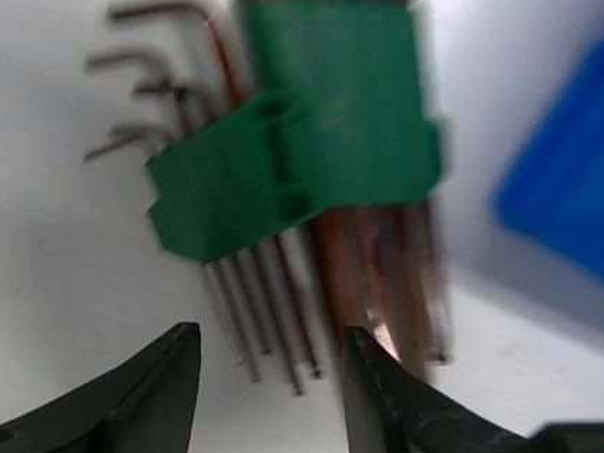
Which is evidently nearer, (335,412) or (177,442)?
(177,442)

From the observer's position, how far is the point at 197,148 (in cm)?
13.4

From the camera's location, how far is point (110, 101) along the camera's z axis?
138 mm

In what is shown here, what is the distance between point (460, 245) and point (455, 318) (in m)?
0.027

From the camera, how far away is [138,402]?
93mm

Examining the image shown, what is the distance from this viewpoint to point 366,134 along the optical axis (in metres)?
0.141

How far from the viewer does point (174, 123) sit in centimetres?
14.2

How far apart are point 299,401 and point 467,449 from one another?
125mm

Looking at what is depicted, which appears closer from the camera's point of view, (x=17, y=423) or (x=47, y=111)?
(x=17, y=423)

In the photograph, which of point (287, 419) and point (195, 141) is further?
point (287, 419)

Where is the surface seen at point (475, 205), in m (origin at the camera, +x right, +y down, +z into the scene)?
(0.051, -0.006, 0.167)

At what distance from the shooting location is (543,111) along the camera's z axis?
16.0cm

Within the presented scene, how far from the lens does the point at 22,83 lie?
0.133 m

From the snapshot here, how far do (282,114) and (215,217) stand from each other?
0.104 feet

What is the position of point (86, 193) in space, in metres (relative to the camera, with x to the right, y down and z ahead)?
(-0.056, -0.009, 0.145)

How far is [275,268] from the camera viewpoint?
16.2cm

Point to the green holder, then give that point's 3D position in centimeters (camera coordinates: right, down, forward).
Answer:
[299, 141], at (-0.1, -1.9, 13.2)

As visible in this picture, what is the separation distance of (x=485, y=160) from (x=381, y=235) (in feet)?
0.120
